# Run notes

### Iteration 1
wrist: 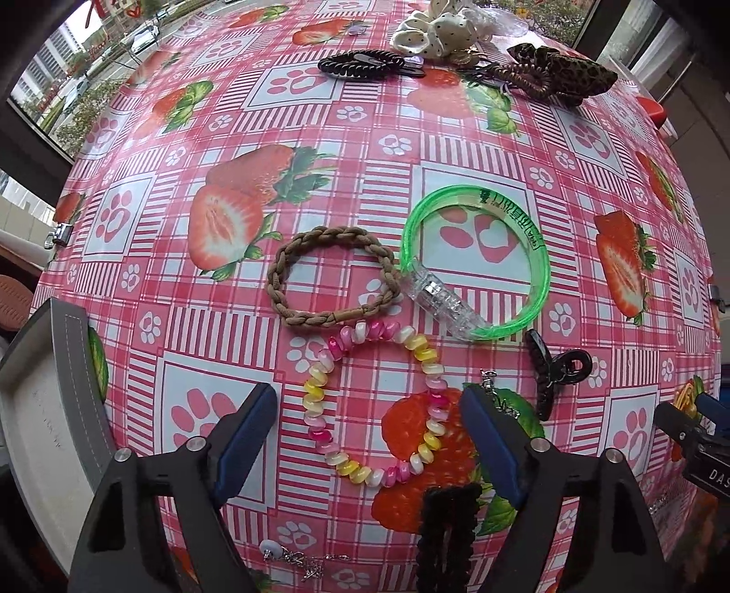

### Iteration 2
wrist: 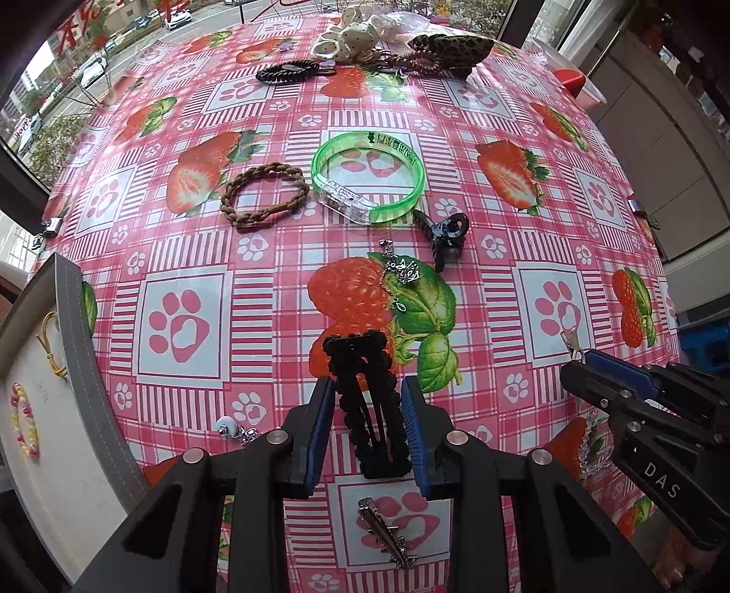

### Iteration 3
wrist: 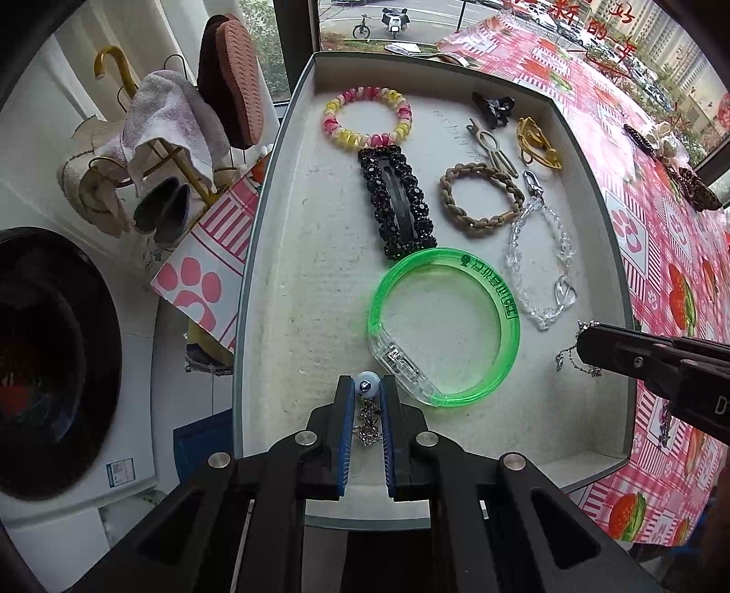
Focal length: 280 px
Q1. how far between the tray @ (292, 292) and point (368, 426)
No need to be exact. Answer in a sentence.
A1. I'd say 8 cm.

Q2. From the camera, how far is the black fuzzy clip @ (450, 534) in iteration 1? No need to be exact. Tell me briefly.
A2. Depth: 10 cm.

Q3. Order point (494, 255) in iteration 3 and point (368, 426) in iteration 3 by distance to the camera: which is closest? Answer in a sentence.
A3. Point (368, 426) in iteration 3 is closer.

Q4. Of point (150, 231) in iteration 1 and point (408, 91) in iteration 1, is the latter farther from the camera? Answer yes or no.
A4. Yes

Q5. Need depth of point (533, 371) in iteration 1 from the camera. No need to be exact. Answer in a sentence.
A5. Its depth is about 12 cm.

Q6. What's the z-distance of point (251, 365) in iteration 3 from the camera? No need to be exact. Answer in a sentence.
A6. The camera is 11 cm from point (251, 365) in iteration 3.

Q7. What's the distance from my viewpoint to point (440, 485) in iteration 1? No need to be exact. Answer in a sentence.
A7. It's roughly 11 cm from the lens.

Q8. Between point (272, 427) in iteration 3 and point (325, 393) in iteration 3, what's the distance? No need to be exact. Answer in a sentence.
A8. They're about 3 cm apart.

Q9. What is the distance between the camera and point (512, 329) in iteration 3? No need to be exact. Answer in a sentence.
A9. The depth is 14 cm.

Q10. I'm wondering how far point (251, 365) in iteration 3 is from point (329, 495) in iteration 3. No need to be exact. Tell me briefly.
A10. Around 7 cm.

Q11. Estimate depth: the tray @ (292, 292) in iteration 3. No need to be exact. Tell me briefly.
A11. Maybe 14 cm.

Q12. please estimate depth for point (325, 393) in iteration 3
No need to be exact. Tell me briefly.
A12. About 13 cm.

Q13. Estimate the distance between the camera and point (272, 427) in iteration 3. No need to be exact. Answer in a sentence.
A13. The depth is 12 cm.

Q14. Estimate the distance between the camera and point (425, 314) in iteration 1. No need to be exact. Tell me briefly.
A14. 13 cm or so.

